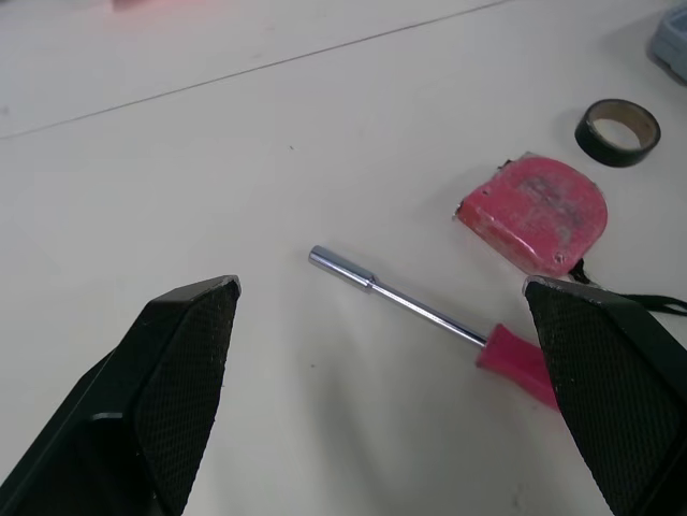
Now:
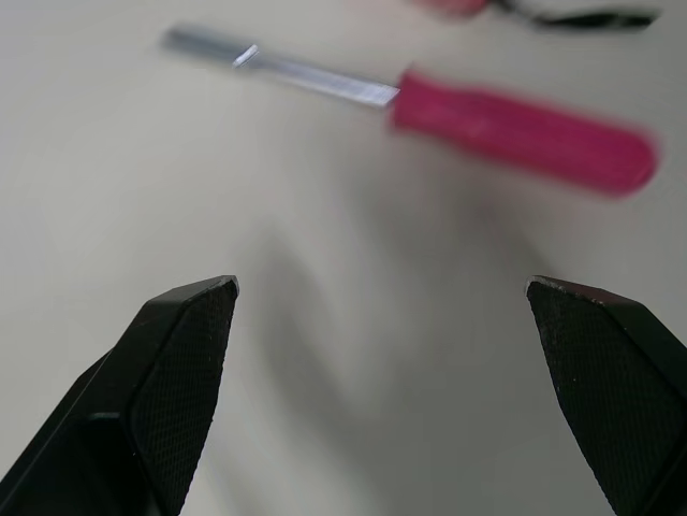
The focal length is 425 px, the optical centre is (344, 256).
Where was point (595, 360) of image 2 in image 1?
on the gripper
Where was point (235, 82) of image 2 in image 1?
[352, 305]
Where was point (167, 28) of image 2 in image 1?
[306, 248]
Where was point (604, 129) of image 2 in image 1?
hidden
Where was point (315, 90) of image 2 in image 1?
[417, 327]
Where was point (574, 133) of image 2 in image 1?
hidden
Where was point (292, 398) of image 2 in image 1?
out of view
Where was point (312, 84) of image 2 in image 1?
[416, 321]
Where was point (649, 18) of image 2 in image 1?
out of view
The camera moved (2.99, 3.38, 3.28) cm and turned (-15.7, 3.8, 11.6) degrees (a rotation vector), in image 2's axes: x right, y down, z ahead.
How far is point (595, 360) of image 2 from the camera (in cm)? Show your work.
Match in image 1: it moves with the camera, so can't triangulate
Estimated depth ≈ 7.5 cm
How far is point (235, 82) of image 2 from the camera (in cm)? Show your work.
Match in image 1: (352, 305)
Lens distortion: small
Without the rotation = (352, 305) rotated by (15.7, -3.8, -11.6) degrees = (322, 189)
Disparity in y = 189 - 82 = 107 px
Pixels from centre = 189 - 256 = -67 px
Depth = (focal length * move down - pixels from centre * move ahead) / disparity = (425 * 3.38 - (-67) * 3.28) / 107 = (1436.5 - (-219.76)) / 107 = 1656.26 / 107 = 15.5 cm
